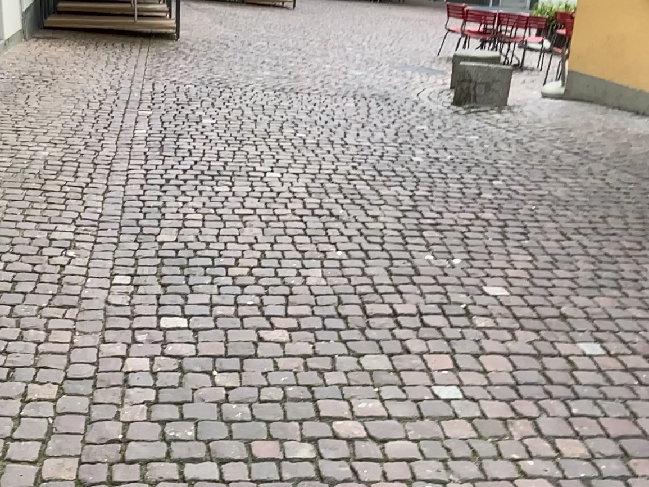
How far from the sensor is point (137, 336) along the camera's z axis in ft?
10.9

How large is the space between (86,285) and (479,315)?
1636 mm

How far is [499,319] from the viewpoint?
147 inches

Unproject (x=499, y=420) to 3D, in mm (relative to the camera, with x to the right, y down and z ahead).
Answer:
(565, 573, 2941)

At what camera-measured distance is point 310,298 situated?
3.76m

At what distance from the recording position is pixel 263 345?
3324 millimetres

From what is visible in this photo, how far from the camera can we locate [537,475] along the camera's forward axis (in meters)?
2.66

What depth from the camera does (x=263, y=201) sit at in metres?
4.93

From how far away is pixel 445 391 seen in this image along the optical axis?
3087 mm

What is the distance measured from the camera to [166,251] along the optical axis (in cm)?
414

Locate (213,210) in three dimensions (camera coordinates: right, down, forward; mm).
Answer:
(-589, -180, 4725)

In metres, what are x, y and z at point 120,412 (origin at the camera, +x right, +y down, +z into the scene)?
(-0.64, 0.53, 2.78)

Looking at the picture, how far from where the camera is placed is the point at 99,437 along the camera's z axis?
2625 millimetres
